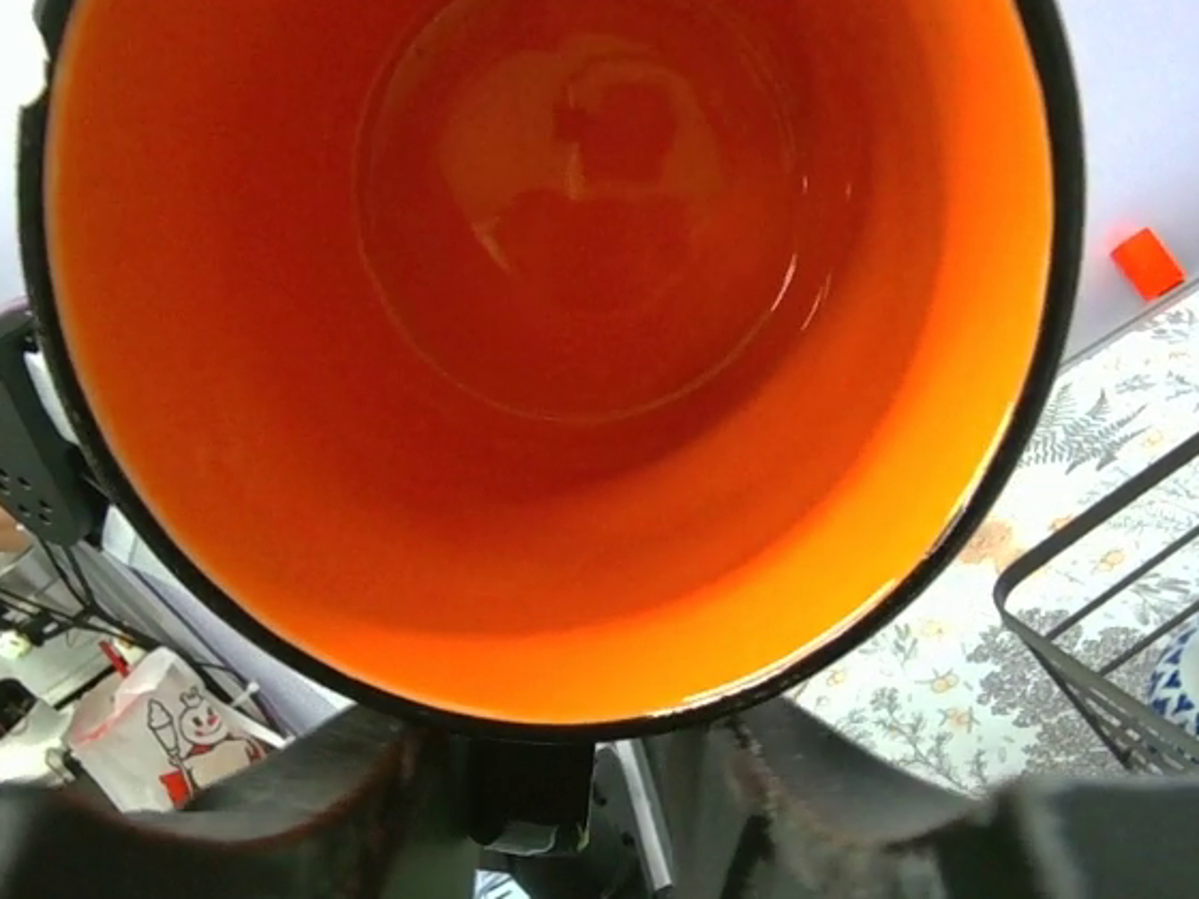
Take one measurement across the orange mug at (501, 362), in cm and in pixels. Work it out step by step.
Actual span ≈ 8.5 cm
Endpoints: (50, 362), (1056, 362)
Span in the image = 1056 - 50 = 1006 px
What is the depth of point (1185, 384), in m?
0.597
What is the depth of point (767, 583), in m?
0.096
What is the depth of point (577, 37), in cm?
12.0
